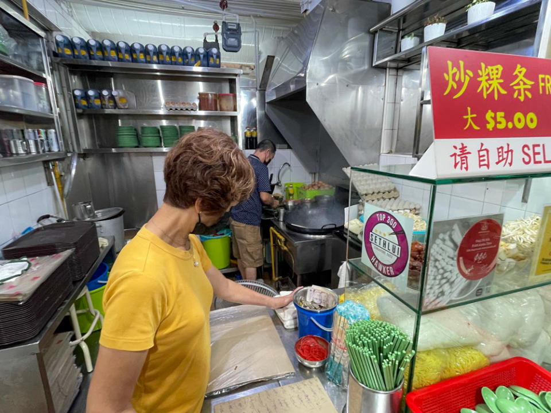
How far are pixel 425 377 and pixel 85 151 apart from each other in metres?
3.52

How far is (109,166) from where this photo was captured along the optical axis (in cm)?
320

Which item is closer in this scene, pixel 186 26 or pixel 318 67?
pixel 318 67

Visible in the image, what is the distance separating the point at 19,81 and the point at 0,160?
632mm

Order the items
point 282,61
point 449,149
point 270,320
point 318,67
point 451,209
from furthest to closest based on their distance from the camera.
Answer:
point 282,61
point 318,67
point 270,320
point 451,209
point 449,149

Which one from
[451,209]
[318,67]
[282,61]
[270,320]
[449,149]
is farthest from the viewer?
[282,61]

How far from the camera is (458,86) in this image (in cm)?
55

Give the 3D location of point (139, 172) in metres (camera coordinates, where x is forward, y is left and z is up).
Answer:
(3.25, 1.68, 0.42)

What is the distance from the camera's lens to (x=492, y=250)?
65 cm

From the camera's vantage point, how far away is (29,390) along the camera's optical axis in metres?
0.96

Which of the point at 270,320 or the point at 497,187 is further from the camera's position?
the point at 270,320

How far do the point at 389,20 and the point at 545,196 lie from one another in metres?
1.90

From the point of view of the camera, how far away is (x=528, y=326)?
0.73 metres

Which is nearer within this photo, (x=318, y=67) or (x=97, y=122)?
(x=318, y=67)

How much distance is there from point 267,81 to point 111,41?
1.71 meters

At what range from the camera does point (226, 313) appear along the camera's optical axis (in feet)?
3.85

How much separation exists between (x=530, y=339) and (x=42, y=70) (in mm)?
3199

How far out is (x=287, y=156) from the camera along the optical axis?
362 centimetres

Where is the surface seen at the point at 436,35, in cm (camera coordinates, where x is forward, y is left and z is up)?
(172, -105, 112)

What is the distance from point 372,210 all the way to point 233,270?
2803 millimetres

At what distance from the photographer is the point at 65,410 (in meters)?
1.04

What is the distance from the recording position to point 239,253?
2949mm

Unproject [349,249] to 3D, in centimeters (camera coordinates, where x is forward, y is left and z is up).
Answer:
(94, -26, -15)
